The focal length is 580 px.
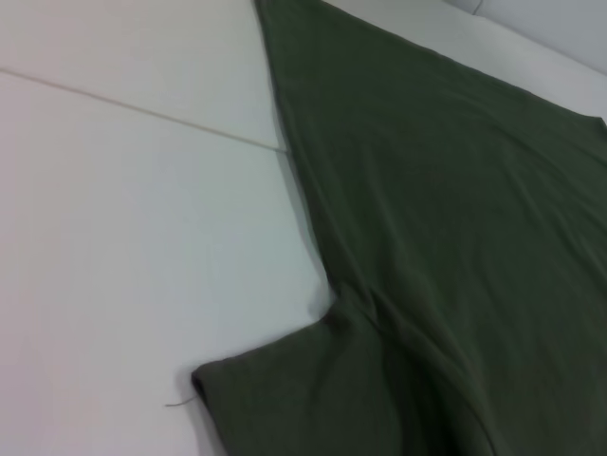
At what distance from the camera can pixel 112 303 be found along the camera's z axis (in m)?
0.23

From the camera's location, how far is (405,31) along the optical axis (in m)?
0.69

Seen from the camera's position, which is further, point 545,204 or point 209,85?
point 545,204

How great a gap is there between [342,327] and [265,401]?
0.06 metres

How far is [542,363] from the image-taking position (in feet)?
1.06

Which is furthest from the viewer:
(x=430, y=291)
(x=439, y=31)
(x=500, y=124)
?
(x=439, y=31)

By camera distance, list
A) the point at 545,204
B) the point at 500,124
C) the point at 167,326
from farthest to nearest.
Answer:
the point at 500,124 > the point at 545,204 > the point at 167,326

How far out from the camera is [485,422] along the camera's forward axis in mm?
261

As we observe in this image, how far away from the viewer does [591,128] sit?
2.413 feet

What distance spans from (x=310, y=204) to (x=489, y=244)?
0.455ft

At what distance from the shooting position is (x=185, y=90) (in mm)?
372

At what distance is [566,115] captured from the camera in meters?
0.74

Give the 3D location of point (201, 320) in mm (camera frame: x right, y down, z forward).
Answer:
(-40, 38, 245)

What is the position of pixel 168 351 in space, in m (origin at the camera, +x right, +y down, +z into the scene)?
(-0.050, 0.047, 0.227)

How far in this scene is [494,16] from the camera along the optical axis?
3.191 feet

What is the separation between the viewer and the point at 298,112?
0.41m

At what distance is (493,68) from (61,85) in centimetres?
59.5

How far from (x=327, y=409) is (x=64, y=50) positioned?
0.838 feet

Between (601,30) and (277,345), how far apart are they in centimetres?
102.8

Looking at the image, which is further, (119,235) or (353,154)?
(353,154)

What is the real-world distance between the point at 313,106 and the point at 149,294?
23.5 cm

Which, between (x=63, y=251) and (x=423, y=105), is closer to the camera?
(x=63, y=251)

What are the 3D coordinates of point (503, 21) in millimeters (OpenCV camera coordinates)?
(347, -354, 981)
